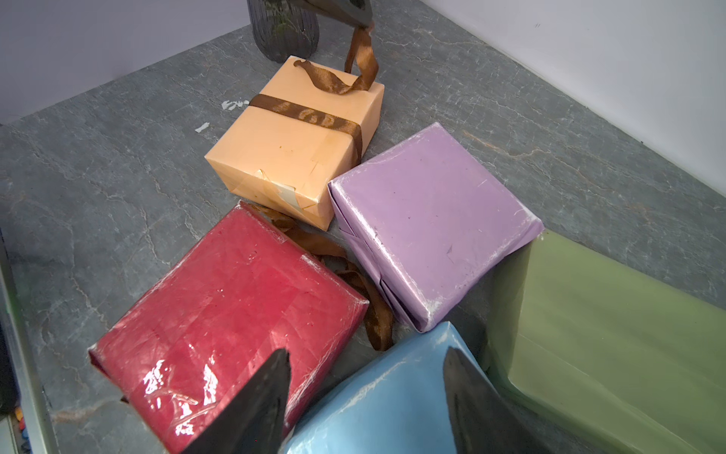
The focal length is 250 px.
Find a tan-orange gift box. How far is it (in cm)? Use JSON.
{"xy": [294, 146], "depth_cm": 26.1}
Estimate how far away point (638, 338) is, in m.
0.196
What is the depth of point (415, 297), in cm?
18.5
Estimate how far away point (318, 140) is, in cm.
26.6
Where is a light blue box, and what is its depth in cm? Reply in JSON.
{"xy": [392, 404], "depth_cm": 16.0}
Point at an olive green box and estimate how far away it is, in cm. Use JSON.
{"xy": [612, 333], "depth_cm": 19.7}
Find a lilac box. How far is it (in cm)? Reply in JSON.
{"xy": [428, 220], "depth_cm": 21.2}
